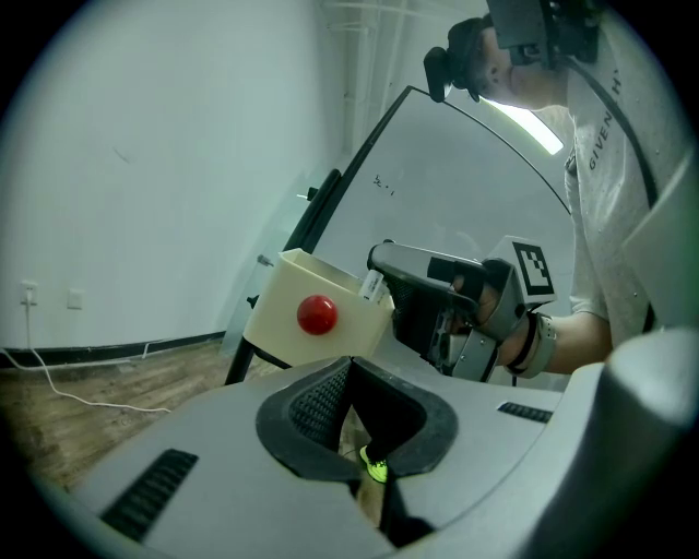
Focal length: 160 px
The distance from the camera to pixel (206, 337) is 56.9 in.
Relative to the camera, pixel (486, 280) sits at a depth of 4.4 in.
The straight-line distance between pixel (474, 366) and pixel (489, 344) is 0.9 in.
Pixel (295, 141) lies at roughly 58.4 in from the camera.
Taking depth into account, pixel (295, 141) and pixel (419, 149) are 73.6 in apart.
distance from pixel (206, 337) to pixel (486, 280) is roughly 88.8 in
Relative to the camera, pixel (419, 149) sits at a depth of 12.2 in.
